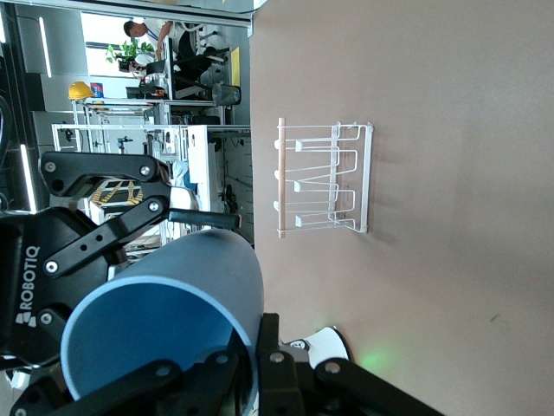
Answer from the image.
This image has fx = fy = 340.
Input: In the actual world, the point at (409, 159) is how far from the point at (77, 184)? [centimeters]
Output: Around 53.5 centimeters, point to point.
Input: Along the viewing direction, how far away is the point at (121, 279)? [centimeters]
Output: Looks like 13.3 centimeters.
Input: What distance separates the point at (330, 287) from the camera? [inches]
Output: Somewhere near 35.9 inches.
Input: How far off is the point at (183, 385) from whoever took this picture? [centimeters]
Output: The depth is 10.9 centimeters.
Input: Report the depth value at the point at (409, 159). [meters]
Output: Maybe 0.602 meters.
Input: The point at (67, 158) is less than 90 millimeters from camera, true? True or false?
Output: False.
